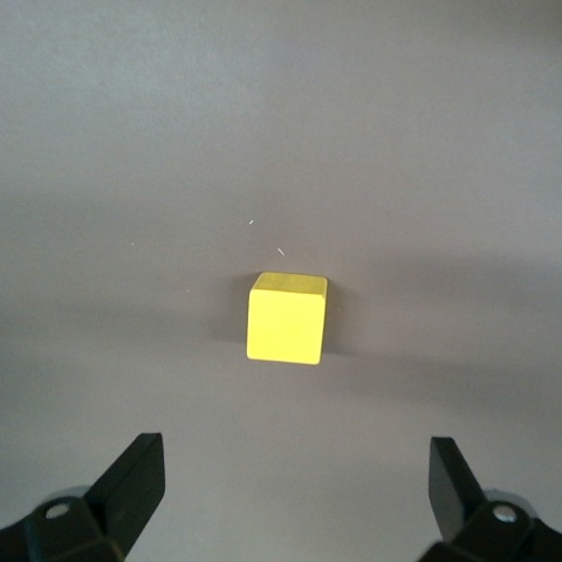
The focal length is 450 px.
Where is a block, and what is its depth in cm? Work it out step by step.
Position in the image: (287, 320)
Opposite edges: (248, 314), (325, 321)
Apparent size = sqrt((325 - 248)^2 + (321 - 314)^2) = 77 px
Actual size: about 5.0 cm
Distance from the camera = focal length * actual size / apparent size = 450 * 5.0 / 77 = 29.2 cm
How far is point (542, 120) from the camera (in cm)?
30.8
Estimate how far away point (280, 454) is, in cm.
38.2
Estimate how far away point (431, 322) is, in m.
0.349
